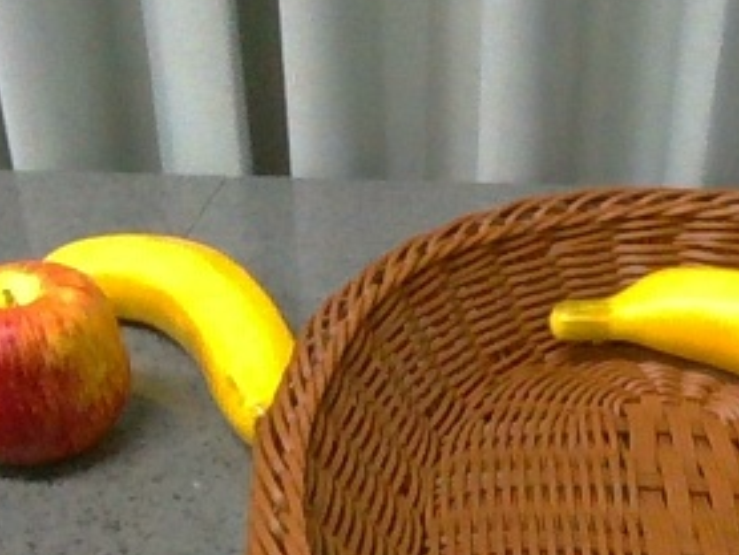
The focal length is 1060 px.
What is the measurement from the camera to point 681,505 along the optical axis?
33.5 centimetres

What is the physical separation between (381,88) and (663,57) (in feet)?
0.555

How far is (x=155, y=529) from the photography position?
350 millimetres

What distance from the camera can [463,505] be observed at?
13.32 inches

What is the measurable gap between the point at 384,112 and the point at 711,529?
1.283 feet

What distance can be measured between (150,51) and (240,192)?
0.359 feet

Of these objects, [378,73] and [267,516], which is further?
[378,73]

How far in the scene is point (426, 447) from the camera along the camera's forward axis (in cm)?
35.9

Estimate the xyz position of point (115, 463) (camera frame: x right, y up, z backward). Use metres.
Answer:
(-0.091, -0.067, -0.382)

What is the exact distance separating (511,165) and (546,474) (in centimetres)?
31.7

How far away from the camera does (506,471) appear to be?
35.4 centimetres

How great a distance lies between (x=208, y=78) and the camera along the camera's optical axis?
0.633m

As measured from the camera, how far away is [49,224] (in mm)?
587

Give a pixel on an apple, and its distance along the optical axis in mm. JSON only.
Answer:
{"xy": [22, 365], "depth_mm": 355}

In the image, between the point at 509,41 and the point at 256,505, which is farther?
the point at 509,41

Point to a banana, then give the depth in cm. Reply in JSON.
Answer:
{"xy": [203, 314], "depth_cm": 41.8}

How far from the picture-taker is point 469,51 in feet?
2.066

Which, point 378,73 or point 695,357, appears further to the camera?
point 378,73

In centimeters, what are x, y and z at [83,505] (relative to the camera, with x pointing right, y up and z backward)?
(-9.7, -7.8, -36.3)
